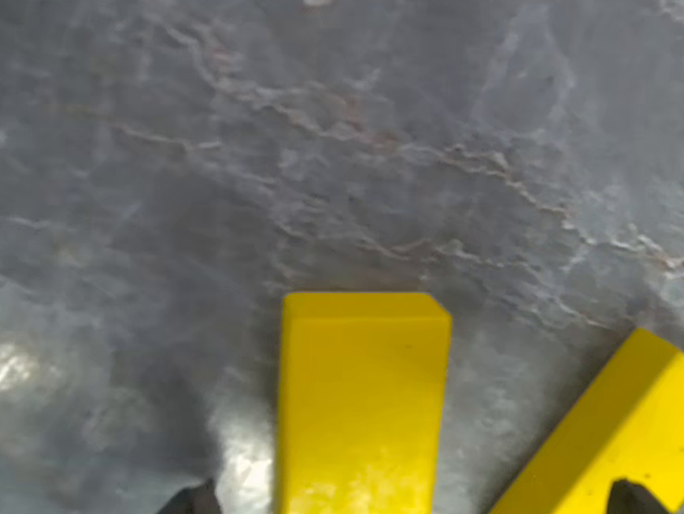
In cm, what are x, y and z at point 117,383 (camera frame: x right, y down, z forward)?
(-4.1, 2.2, 10.7)

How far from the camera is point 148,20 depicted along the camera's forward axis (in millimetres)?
92

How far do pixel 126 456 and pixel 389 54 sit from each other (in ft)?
0.291

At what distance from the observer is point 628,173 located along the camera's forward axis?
0.116 meters

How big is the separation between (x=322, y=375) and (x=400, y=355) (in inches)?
0.57

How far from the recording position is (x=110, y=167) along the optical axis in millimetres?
97

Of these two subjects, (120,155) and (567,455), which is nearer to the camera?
(120,155)

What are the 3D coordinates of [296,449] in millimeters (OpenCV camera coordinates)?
(-7, 32, 100)

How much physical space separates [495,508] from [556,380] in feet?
0.107

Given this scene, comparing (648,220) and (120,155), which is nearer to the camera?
(120,155)

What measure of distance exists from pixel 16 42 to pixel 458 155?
80 mm

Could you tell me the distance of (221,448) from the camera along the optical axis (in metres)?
0.115

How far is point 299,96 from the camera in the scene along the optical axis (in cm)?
10.0

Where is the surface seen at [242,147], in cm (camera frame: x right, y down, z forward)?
(-1.8, -1.9, 10.0)

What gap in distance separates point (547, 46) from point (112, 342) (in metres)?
0.102

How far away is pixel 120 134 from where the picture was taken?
9.6 centimetres

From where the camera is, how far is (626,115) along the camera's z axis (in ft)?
0.369

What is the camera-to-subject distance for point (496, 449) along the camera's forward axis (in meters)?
0.129

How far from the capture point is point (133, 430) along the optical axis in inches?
4.33
